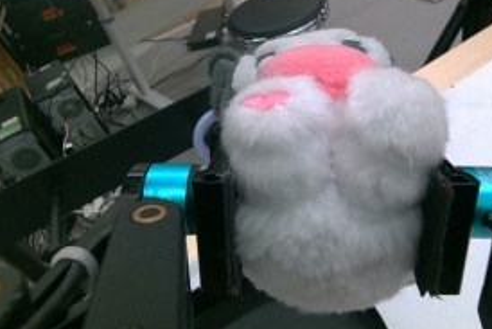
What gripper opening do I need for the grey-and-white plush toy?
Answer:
38mm.
